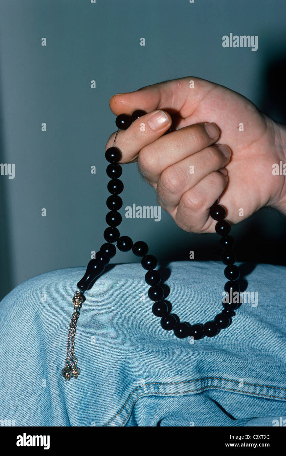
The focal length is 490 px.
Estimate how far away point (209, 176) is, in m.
0.347
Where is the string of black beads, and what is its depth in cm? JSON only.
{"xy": [152, 260], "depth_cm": 33.1}
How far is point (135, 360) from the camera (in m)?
0.281
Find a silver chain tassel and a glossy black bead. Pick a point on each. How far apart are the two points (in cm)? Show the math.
Silver chain tassel: at (71, 353), depth ≈ 28.7 cm
Glossy black bead: at (91, 274), depth ≈ 31.2 cm
Difference across the image ≈ 4.5 cm
Depth difference = 31.2 - 28.7 = 2.5 cm
Distance = sqrt(difference across the image^2 + depth difference^2) = sqrt(4.5^2 + 2.5^2) = 5.1 cm
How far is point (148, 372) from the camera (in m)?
0.277
